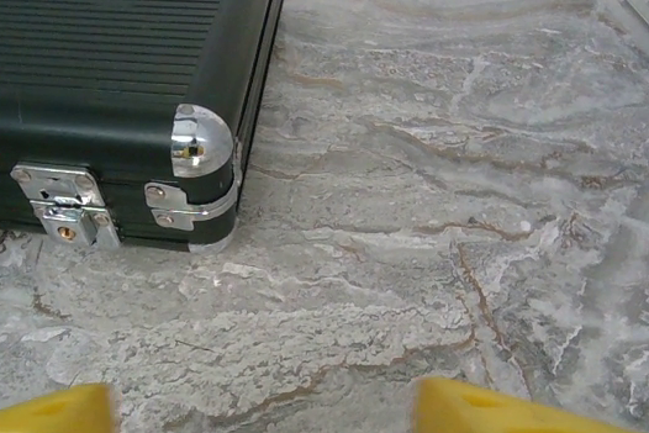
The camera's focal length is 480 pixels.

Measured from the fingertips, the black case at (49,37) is 14.2 cm away.
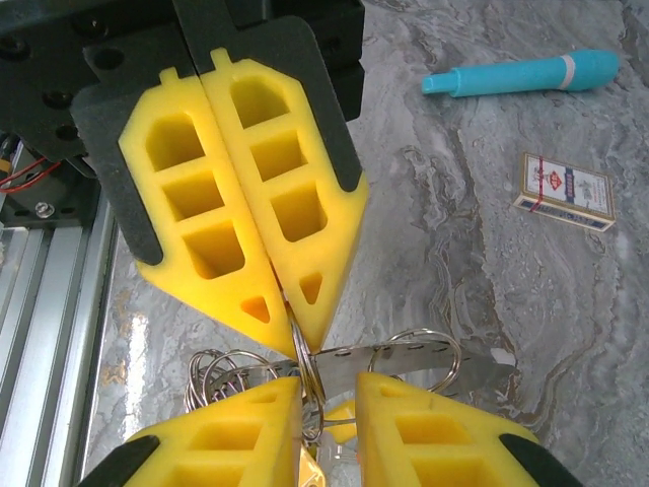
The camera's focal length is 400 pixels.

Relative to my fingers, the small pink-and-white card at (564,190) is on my right.
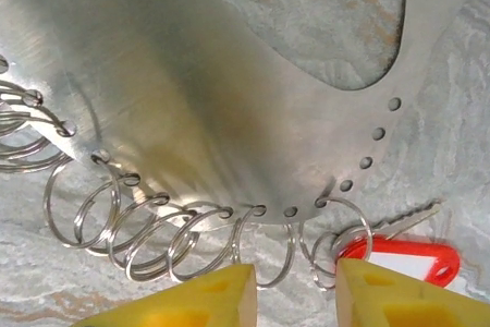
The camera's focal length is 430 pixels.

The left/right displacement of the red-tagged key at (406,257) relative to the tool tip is 3.8 cm right.
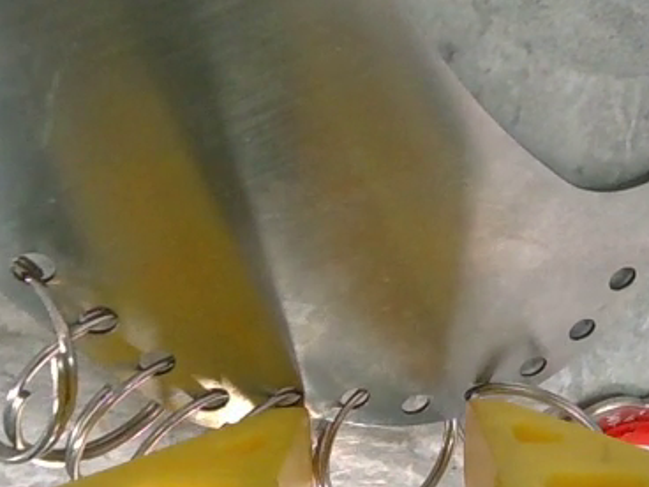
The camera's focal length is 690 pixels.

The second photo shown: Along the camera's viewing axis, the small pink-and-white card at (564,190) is 37.1 cm out.
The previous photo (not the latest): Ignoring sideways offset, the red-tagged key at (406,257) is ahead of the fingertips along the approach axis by 4.1 cm.
